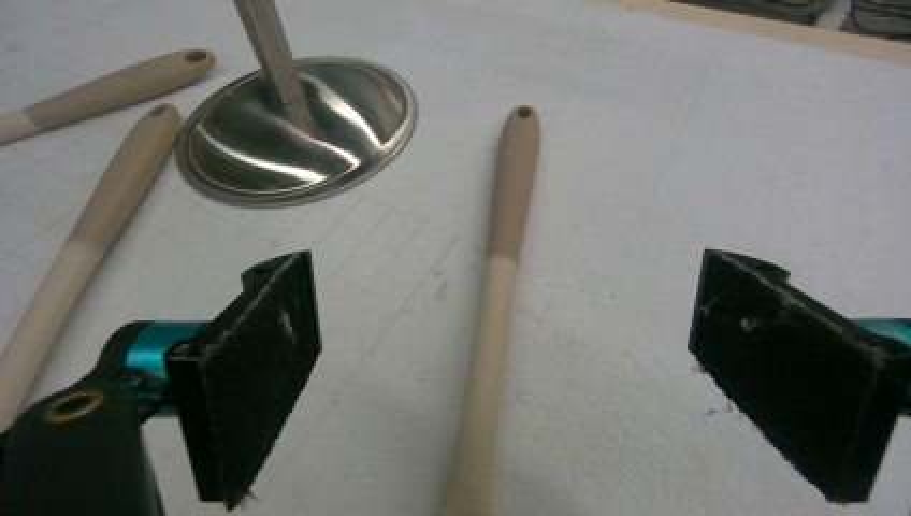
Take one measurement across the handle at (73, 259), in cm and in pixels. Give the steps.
Real size ≈ 1.7 cm
Opposite edges: (60, 252), (93, 271)
Size in the image = √((93 - 60)² + (271 - 252)²) = 38 px
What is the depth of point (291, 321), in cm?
8.7
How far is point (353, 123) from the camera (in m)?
0.278
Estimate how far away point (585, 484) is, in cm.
15.8
